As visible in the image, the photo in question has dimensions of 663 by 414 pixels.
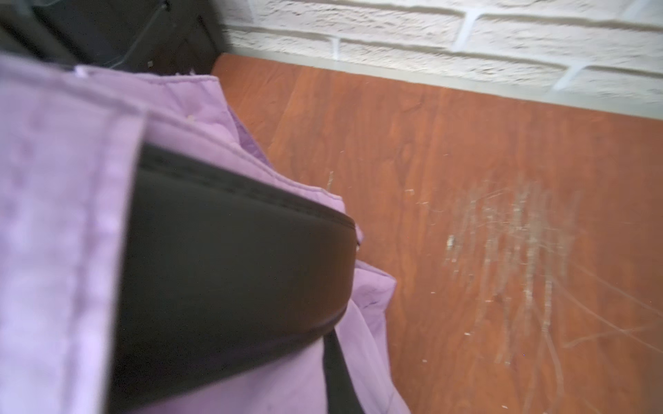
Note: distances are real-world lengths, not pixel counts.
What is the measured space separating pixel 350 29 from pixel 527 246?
331mm

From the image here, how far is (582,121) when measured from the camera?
279 millimetres

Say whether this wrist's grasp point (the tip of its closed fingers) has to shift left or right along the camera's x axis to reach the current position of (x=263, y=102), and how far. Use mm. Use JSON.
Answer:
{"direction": "left", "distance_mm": 85}

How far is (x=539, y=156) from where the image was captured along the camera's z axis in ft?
0.890

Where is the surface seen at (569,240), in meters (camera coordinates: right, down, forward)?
(0.257, 0.036, 0.239)

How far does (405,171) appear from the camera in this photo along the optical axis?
286mm

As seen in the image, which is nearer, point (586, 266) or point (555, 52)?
point (586, 266)

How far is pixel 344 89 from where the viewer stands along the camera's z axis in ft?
1.110

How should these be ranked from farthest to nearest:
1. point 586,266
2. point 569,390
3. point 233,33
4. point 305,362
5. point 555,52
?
point 233,33, point 555,52, point 586,266, point 569,390, point 305,362

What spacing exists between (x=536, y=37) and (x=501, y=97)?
0.063 meters

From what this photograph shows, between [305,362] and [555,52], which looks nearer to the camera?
[305,362]

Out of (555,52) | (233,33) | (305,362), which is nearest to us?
(305,362)

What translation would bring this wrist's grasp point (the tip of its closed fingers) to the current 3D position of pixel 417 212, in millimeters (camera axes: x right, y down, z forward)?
(112, -41, 172)

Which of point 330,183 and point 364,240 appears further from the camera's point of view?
point 330,183

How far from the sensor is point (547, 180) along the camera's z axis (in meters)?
0.261

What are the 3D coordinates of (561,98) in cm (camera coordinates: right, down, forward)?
(31.8, -12.8, 30.4)

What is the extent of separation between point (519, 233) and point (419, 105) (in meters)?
0.185

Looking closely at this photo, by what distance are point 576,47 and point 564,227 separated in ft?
0.647

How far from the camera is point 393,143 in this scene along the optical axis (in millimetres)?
301

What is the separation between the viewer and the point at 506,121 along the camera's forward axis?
29.1 cm

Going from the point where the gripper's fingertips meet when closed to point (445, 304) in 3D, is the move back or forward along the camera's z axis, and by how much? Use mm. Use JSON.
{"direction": "forward", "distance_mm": 137}

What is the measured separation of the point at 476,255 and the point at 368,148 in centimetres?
16.7

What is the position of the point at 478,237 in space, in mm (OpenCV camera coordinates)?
(171, 34, 250)

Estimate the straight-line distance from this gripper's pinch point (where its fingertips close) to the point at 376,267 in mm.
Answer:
169

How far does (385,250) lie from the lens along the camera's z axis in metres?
0.257

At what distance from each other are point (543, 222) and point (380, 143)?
7.58 inches

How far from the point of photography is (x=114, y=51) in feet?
0.802
